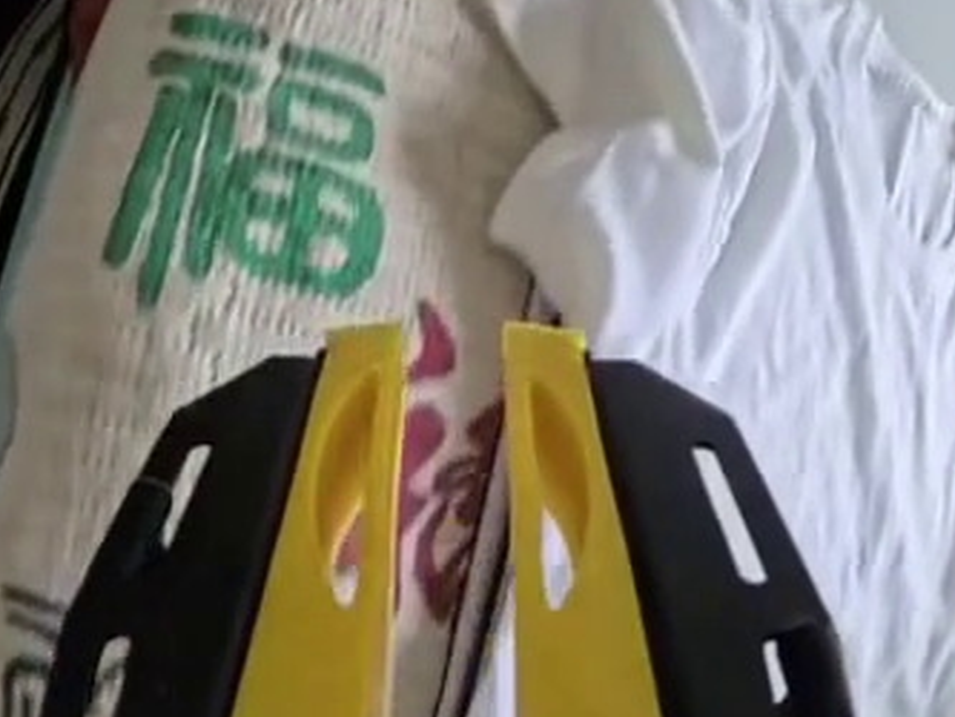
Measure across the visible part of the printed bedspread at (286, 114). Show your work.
Real span ≈ 18.2 cm
Opposite edges: (87, 67), (514, 169)
Span in the image = √((514 − 87)² + (169 − 67)²) = 439 px
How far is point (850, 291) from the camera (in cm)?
46.3
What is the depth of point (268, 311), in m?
0.284
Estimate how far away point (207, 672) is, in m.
0.069
